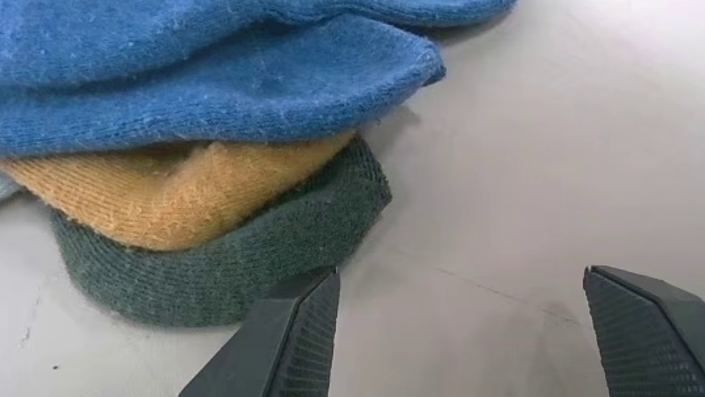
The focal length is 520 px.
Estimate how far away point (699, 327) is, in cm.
7.1
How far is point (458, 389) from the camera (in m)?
0.099
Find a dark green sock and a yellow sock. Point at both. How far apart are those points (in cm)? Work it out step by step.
Dark green sock: pixel (218, 256), depth ≈ 10.6 cm
Yellow sock: pixel (164, 184), depth ≈ 10.7 cm
Difference across the image ≈ 1.9 cm
Depth difference = 10.7 - 10.6 = 0.1 cm
Straight-line distance = sqrt(difference across the image^2 + depth difference^2) = sqrt(1.9^2 + 0.1^2) = 1.9 cm
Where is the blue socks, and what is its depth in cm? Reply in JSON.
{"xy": [231, 46], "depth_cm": 12.5}
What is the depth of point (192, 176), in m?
0.105
